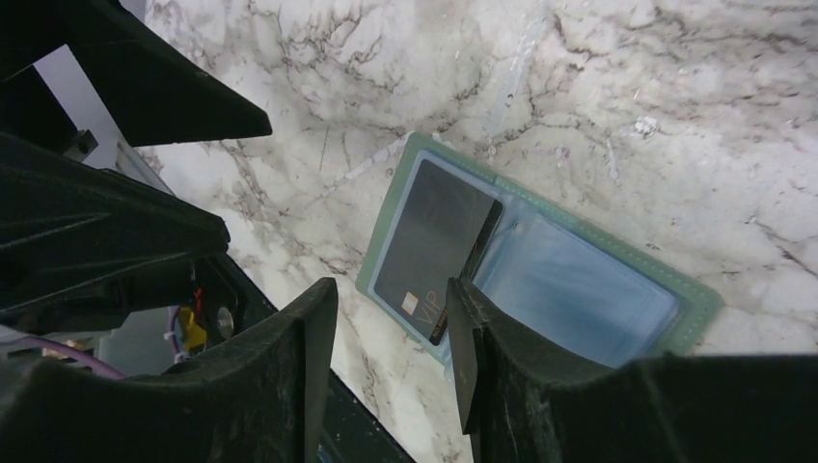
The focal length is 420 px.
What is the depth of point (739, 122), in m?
0.141
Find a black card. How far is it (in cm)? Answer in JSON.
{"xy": [449, 211], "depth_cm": 21.2}
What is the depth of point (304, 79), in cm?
29.8
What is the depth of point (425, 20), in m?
0.225
